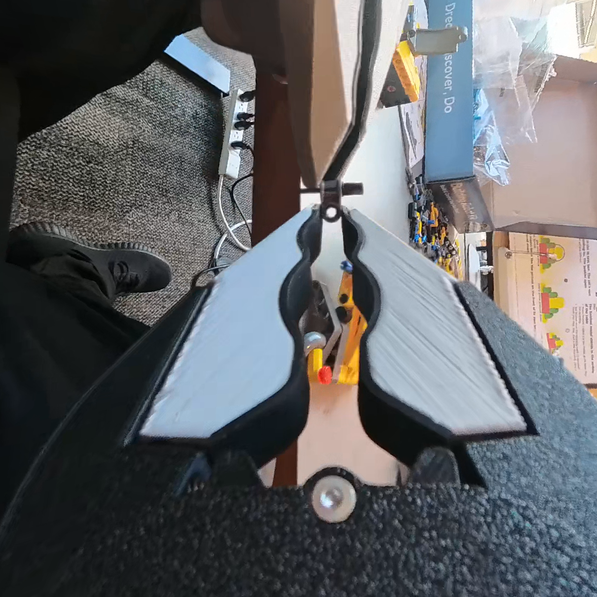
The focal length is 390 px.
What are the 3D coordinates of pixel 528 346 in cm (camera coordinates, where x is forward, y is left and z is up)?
(7.7, -4.8, -0.9)

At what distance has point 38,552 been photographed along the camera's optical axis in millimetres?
58

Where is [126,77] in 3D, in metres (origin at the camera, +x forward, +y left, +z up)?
(0.351, 0.155, 0.206)

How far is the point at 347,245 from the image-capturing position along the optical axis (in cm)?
12.6

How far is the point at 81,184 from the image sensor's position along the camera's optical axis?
2.599ft

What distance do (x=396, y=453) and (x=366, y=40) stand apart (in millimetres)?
130

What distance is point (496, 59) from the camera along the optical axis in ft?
1.239

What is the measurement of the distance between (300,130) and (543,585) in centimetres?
11.7

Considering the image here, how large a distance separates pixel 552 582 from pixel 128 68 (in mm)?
415

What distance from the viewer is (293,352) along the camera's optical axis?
80 mm

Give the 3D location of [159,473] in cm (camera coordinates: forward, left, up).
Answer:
(6.4, 2.0, -2.5)

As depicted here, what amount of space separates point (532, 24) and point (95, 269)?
688 millimetres

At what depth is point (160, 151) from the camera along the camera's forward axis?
0.937m

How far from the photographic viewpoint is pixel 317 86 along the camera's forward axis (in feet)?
0.360

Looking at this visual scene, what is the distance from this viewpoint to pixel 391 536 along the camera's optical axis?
5.1cm

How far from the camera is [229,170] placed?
42.68 inches
